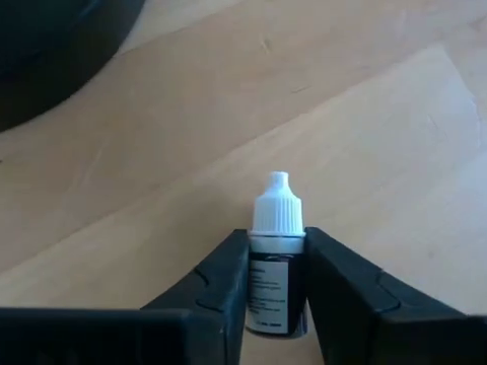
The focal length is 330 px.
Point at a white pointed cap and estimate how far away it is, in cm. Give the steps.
Position in the image: (277, 203)
Edges: (255, 203), (301, 203)
Apparent size = 301 − 255 = 46 px
Physical size ≈ 1.4 cm
Distance = focal length × physical size ÷ apparent size = 330 × 1.4 ÷ 46 = 10.0 cm
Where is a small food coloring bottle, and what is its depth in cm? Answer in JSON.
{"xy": [275, 274], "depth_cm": 9.1}
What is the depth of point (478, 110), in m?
0.131
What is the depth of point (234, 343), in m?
0.073
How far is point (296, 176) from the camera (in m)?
0.115
